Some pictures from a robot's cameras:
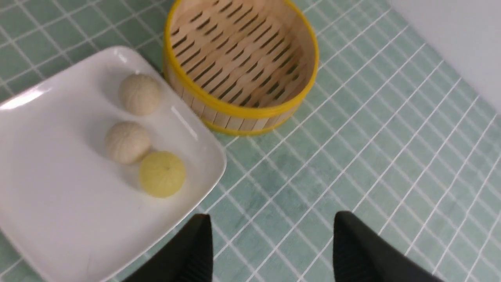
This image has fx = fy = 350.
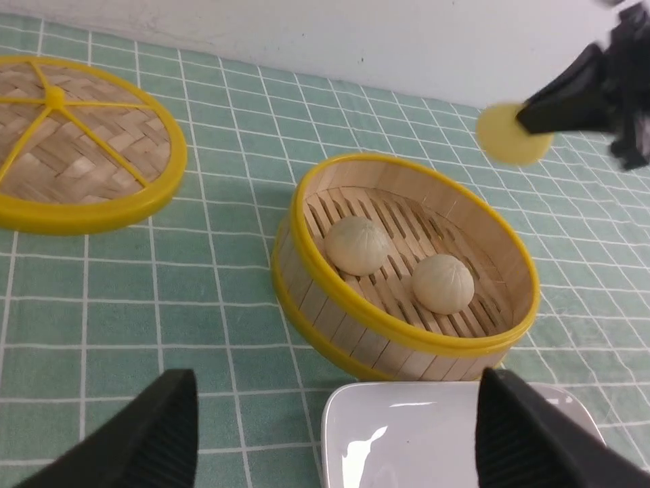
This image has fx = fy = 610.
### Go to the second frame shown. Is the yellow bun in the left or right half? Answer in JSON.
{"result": "right"}

